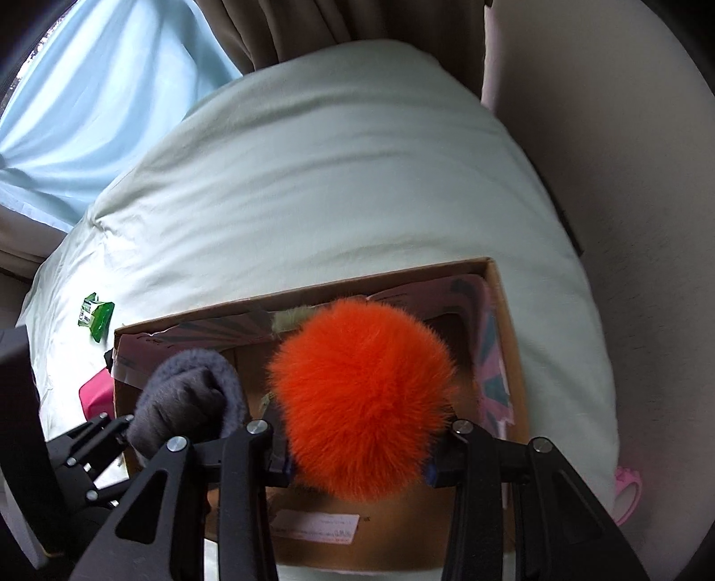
Query: Kindly provide the distance between the orange pom-pom at (362, 393) and the surface at (560, 436). (in cm) Answer in a sentence.
Result: A string stretched from the orange pom-pom at (362, 393) to the surface at (560, 436) would measure 21.6 cm.
Query: I need to know which is nearer the camera, the surface at (298, 227) or the orange pom-pom at (362, 393). Answer in a sentence.
Result: Of the surface at (298, 227) and the orange pom-pom at (362, 393), the lower depth value goes to the orange pom-pom at (362, 393).
Query: What depth would a depth sensor at the camera report for the surface at (396, 107), in cm? Answer in a sentence.
Result: The surface at (396, 107) sits 28.2 cm from the camera.
Query: How much more remote from the camera is the surface at (238, 225) than the surface at (378, 240), in cm? Answer in a sentence.
Result: Taking the surface at (378, 240) as the reference, the surface at (238, 225) is farther away by 4.6 cm.
Query: Camera-to-surface at (560, 436) range, in cm? Answer in a sentence.
Result: The surface at (560, 436) lies at roughly 16.7 cm from the camera.
Query: Tell me the distance from the viewpoint to the surface at (532, 190). (in cm) Answer in a sentence.
Result: The surface at (532, 190) is at a depth of 22.3 cm.
Query: how far away is the surface at (393, 276) from the camera in this shot
(in cm) Answer in a sentence.
Result: The distance from the camera to the surface at (393, 276) comes out to 13.6 cm.
